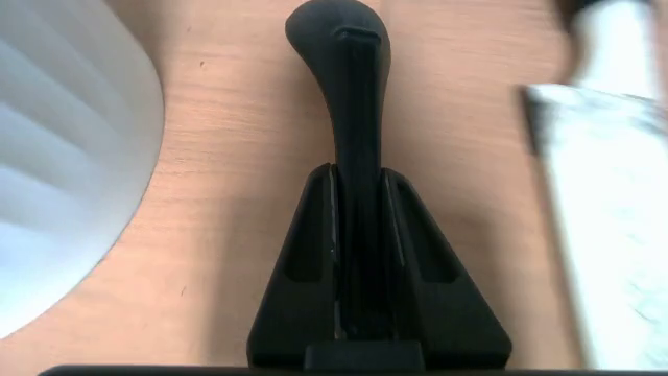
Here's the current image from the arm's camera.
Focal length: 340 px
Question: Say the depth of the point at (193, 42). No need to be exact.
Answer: around 17 cm

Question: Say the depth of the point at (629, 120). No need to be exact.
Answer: around 13 cm

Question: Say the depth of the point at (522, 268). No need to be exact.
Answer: around 14 cm

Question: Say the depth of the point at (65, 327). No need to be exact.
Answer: around 14 cm

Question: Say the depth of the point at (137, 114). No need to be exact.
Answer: around 14 cm

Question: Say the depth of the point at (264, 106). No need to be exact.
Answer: around 16 cm

